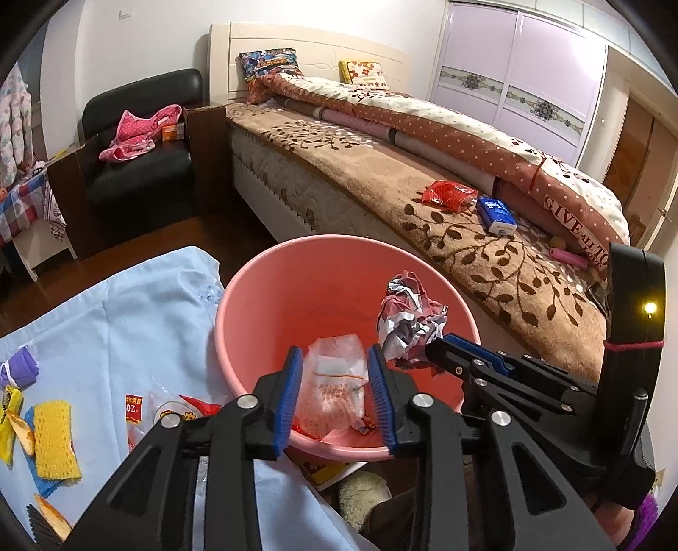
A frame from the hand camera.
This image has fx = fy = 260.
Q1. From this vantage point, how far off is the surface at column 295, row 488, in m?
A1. approx. 0.134 m

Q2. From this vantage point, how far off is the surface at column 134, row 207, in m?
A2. approx. 0.901 m

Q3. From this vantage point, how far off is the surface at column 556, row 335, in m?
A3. approx. 0.254 m

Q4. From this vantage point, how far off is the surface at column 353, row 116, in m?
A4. approx. 0.751 m

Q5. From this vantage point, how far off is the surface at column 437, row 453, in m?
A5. approx. 0.053 m

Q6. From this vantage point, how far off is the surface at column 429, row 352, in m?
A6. approx. 0.165 m

